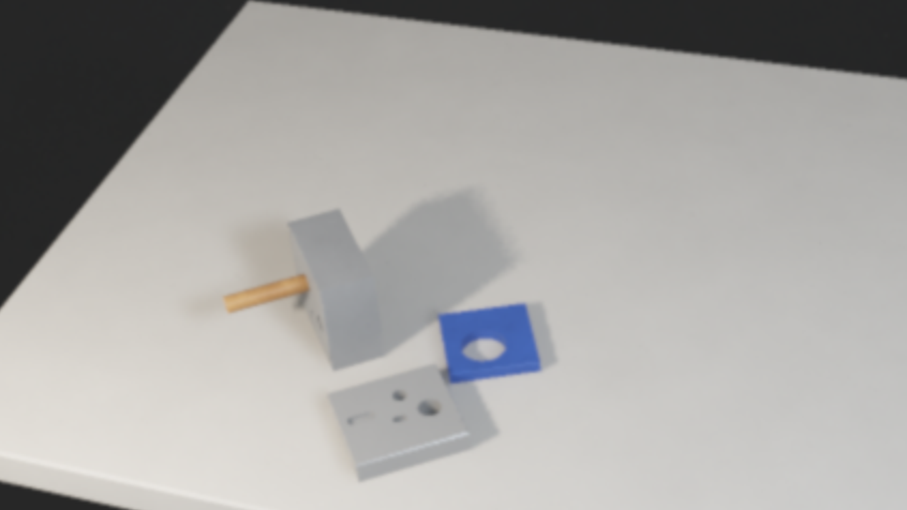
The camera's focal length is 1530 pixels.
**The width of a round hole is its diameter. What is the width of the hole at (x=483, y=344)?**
31 millimeters

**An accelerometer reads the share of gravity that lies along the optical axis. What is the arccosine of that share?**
51 degrees

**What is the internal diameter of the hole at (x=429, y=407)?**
16 millimeters

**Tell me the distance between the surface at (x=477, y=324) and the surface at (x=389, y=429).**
118 millimeters

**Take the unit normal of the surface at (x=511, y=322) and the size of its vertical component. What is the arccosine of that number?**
0 degrees

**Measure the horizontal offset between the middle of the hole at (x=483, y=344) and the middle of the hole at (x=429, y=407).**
73 millimeters

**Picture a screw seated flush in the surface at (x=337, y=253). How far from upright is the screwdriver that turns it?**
0 degrees

